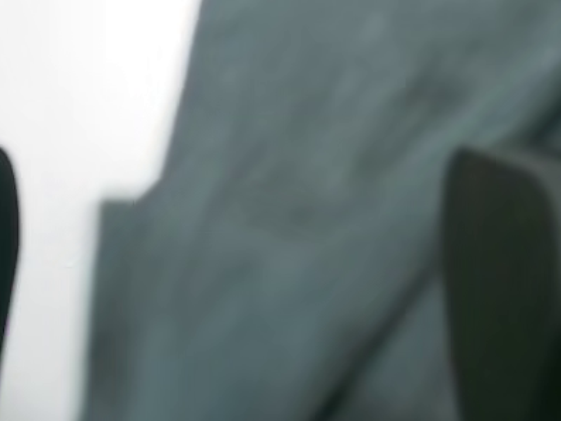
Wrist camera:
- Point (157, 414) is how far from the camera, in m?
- about 0.19 m
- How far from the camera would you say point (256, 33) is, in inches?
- about 9 in
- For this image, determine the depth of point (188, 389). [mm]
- about 195 mm
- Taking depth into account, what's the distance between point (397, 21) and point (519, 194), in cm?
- about 15 cm
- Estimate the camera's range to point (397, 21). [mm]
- about 223 mm
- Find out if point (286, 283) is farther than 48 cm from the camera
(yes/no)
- no
